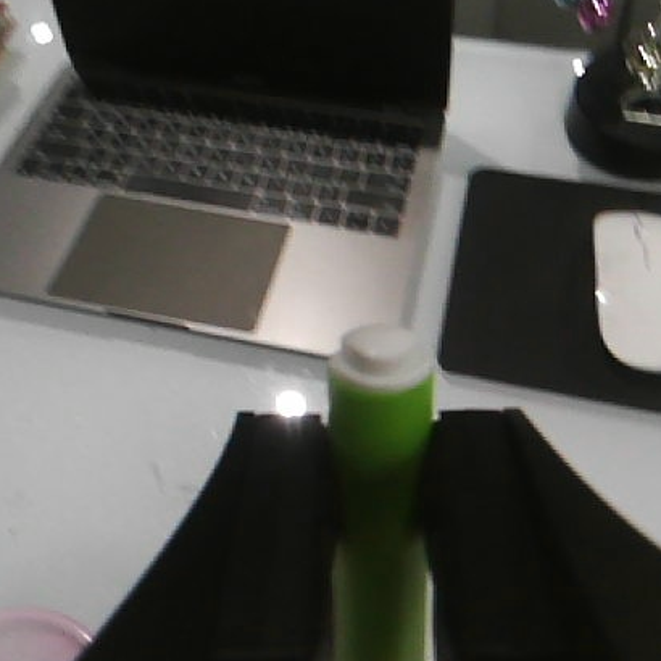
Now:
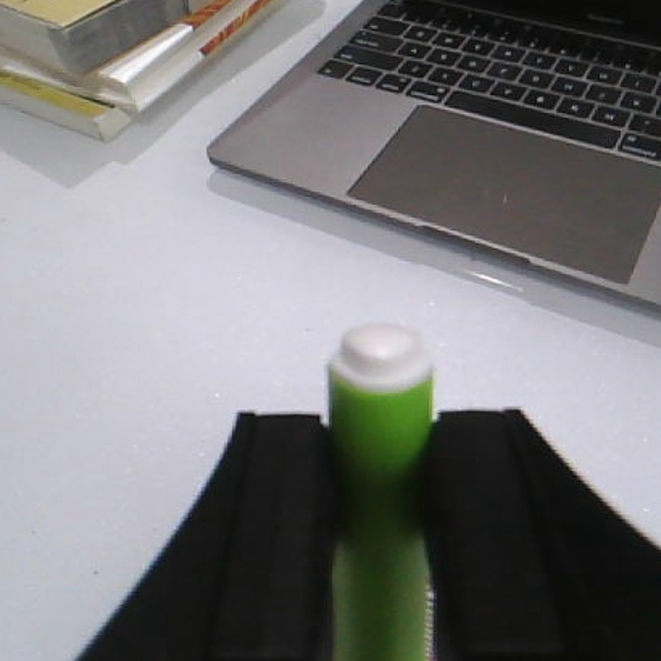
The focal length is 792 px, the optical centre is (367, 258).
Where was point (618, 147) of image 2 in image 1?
[253, 209]
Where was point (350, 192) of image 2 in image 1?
[49, 290]
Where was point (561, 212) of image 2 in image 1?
[211, 277]
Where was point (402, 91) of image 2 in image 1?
[87, 182]
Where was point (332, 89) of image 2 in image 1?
[29, 188]
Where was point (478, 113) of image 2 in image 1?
[148, 194]
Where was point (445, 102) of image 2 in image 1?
[122, 188]
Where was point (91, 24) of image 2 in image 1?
out of view
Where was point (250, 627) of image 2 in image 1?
on the gripper
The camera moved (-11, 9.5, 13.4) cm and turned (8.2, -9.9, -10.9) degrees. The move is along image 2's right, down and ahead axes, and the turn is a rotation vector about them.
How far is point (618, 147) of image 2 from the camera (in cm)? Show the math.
Match in image 1: (253, 209)
Lens distortion: small
Corrected for the turn = (253, 209) rotated by (-8.2, 9.9, 10.9) degrees = (390, 315)
Disparity in x = 390 - 618 = -228 px
Pixels from centre = 390 - 367 = 23 px
Depth = (focal length · move right - pixels from centre · move ahead) / disparity = (792 · (-11) - 23 · 13.4) / (-228) = (-8712 - 308.2) / (-228) = -9020.2 / (-228) = 39.6 cm
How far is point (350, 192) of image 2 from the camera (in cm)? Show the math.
Match in image 1: (49, 290)
Lens distortion: small
Corrected for the turn = (49, 290) rotated by (-8.2, 9.9, 10.9) degrees = (185, 354)
Disparity in x = 185 - 350 = -165 px
Pixels from centre = 185 - 367 = -182 px
Depth = (focal length · move right - pixels from centre · move ahead) / disparity = (792 · (-11) - (-182) · 13.4) / (-165) = (-8712 - (-2438.8)) / (-165) = -6273.2 / (-165) = 38.0 cm
